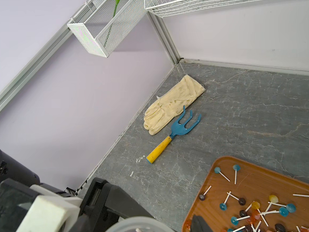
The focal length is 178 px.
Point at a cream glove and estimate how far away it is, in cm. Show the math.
Pixel: (174, 102)
Edges: (144, 127), (197, 82)
Span in the image = sqrt((197 - 144)**2 + (127 - 82)**2) = 70 px
Actual span ~ 24.6 cm
Distance = focal length * actual span / span in the image = 178 * 24.6 / 70 = 62.6 cm
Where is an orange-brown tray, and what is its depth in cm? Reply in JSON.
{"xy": [273, 185], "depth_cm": 37.0}
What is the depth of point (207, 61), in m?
0.69
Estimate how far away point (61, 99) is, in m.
0.61
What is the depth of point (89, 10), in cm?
56.7
